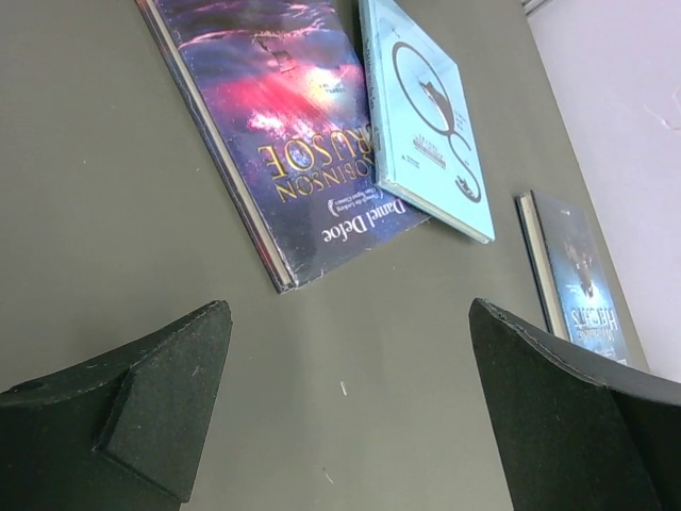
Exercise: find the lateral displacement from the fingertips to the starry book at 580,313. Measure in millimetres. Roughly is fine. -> Right by 250 mm
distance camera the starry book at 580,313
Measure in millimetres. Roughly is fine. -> ~444 mm
